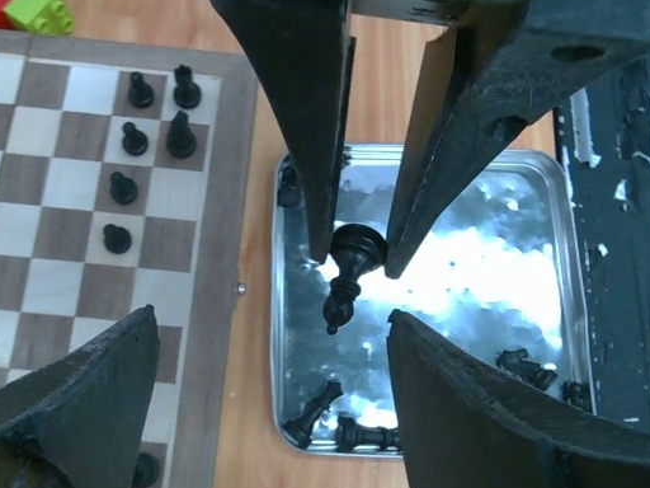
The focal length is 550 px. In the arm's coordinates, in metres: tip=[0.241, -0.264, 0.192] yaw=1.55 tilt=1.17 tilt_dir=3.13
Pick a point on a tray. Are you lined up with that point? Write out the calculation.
Tray: at (490, 284)
Spot straight below the gripper: (278, 371)
Gap right in the picture: about 0.131 m
Gap up in the picture: about 0.055 m
Picture right, in the arm's axes = (cos(yaw), sin(yaw)) = (cos(1.55), sin(1.55)) = (0.021, 1.000)
Picture up, in the arm's axes = (-sin(yaw), cos(yaw)) = (-1.000, 0.021)
Move = gap right * picture right + gap up * picture up = 0.131 * (0.021, 1.000) + 0.055 * (-1.000, 0.021) = (-0.052, 0.132) m
Target = tip + move = (0.241, -0.264) + (-0.052, 0.132) = (0.189, -0.132) m
Length of the move = sqrt((-0.052)^2 + 0.132^2) = 0.142 m
Lined up (within 0.02 m)? 0.142 >= 0.02, so no
